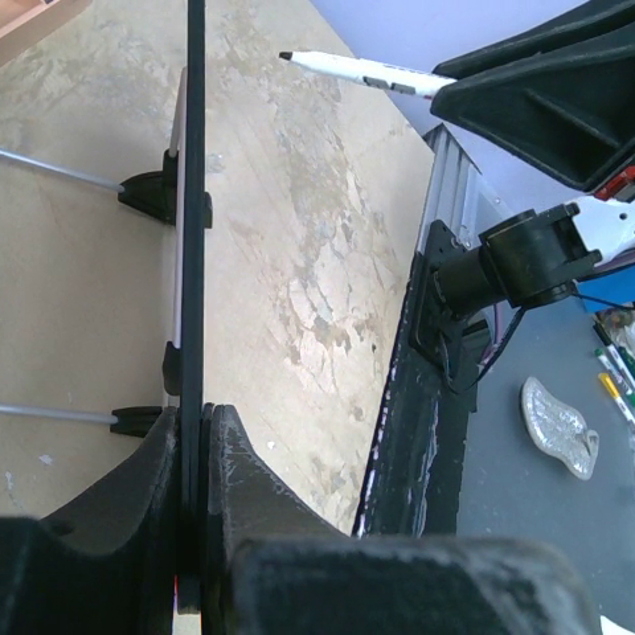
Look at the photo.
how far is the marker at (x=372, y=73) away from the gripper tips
The gap is 6.7 in.
